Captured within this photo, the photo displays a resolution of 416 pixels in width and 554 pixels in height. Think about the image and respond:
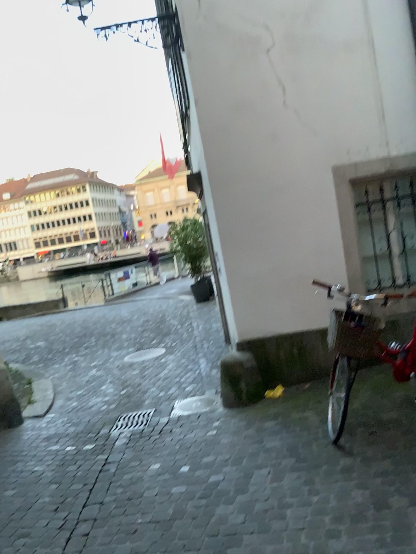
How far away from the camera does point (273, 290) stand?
15.5 feet

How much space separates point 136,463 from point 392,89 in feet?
13.4

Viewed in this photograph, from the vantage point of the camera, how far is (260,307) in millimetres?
4746

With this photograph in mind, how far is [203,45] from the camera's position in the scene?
4.48 m

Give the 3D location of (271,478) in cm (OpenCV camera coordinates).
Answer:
(40, 130, 290)

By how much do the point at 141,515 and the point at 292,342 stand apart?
8.18 ft

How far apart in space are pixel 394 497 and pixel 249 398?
2.12 m

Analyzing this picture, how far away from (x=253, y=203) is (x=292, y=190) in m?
0.40

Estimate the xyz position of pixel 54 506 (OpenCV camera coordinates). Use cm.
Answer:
(-104, 161, 315)

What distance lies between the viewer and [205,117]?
179 inches

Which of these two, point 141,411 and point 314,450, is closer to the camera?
point 314,450

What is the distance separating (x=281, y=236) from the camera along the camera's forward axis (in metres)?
4.65

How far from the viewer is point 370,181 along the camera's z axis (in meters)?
4.62

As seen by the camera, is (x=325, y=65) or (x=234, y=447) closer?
(x=234, y=447)

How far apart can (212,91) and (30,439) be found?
3845 millimetres

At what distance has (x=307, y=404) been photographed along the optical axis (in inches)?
162

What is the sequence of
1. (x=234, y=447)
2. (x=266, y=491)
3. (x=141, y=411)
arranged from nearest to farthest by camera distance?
(x=266, y=491), (x=234, y=447), (x=141, y=411)

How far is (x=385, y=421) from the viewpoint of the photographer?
333 cm

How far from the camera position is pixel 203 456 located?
3.46m

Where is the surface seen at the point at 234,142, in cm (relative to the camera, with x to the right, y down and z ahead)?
(27, -127, 457)

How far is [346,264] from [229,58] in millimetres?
2327

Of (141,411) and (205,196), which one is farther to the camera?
(141,411)

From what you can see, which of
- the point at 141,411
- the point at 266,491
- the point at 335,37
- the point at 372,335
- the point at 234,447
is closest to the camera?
the point at 266,491
